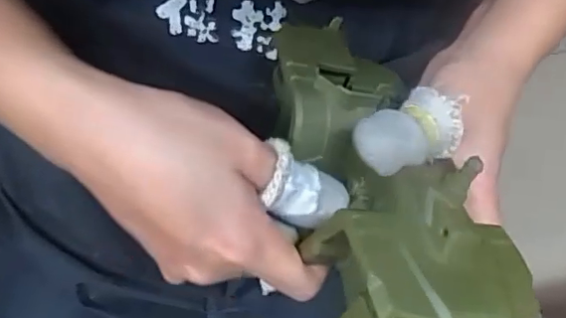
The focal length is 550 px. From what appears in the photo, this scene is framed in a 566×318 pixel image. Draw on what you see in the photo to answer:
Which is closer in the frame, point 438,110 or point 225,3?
point 438,110

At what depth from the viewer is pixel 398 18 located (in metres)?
0.31

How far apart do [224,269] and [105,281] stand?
0.17m

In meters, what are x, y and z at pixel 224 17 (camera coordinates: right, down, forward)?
(-0.032, -0.079, 0.311)

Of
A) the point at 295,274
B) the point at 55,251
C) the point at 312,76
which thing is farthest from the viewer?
the point at 55,251

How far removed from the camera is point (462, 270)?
7.48 inches

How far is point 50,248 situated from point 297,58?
0.669 ft

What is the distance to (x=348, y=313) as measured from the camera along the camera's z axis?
214 millimetres

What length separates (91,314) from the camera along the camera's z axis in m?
0.35

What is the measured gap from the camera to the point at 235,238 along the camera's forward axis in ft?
0.68

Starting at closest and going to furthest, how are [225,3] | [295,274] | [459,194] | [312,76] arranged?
[459,194]
[295,274]
[312,76]
[225,3]

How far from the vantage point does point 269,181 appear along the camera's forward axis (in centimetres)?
22.1

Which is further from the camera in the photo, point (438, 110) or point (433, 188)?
point (438, 110)

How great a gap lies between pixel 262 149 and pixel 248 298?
7.18 inches

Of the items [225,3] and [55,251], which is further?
[55,251]

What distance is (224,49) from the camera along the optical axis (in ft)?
1.05

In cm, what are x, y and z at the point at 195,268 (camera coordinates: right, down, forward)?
(-3.4, 4.3, 21.9)

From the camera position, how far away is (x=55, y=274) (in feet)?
1.15

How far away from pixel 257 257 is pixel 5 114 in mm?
123

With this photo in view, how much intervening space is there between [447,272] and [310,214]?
64 mm

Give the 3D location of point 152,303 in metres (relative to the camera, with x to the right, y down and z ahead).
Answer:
(-0.085, 0.095, 0.366)

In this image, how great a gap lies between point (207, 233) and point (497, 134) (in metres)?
0.14

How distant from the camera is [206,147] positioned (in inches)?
8.19
